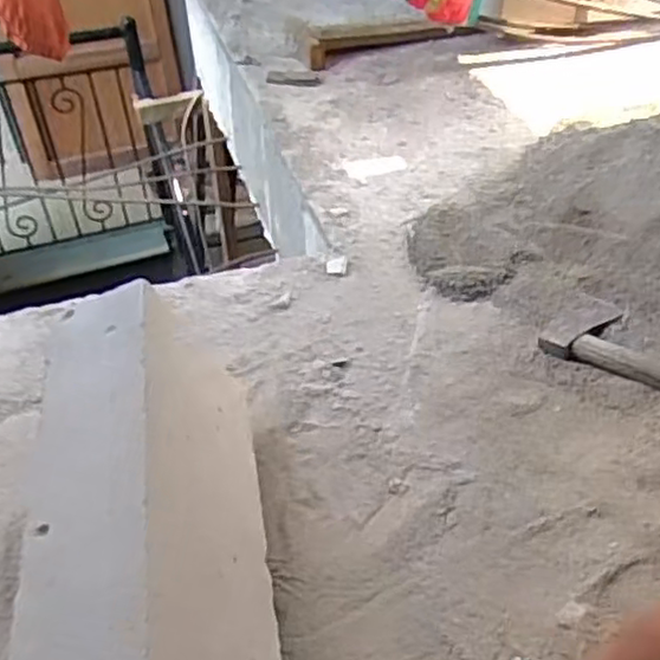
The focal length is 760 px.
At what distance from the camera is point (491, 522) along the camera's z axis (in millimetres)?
782

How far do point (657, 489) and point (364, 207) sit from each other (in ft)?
2.067

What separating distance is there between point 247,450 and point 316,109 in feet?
2.714

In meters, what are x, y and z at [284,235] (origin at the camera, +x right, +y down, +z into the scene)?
(-0.087, -0.188, 1.526)

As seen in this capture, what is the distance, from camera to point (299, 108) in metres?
1.440

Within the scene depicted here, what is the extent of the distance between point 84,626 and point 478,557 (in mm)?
392

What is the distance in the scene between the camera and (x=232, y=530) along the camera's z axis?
67.1cm

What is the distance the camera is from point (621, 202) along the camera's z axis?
3.432 feet

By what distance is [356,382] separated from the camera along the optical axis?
928 millimetres

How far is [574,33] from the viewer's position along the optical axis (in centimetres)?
159.3

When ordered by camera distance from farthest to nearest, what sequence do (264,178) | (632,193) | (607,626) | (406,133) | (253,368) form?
(264,178) → (406,133) → (632,193) → (253,368) → (607,626)

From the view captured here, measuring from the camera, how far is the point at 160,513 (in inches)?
21.99

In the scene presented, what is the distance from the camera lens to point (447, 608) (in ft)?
2.343

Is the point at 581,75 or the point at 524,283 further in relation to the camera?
the point at 581,75

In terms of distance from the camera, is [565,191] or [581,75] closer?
[565,191]

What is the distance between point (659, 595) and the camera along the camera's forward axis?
69.2 cm

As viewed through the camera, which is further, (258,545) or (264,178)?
(264,178)

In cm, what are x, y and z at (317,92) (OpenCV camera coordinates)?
(-2.1, -46.1, 147.3)

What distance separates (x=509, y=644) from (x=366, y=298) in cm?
49.6

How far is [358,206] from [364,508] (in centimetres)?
55.2

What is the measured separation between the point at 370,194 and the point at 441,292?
270mm

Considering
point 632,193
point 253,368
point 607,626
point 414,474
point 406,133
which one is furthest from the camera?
point 406,133

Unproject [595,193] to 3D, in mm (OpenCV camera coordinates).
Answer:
(393, -202, 1078)
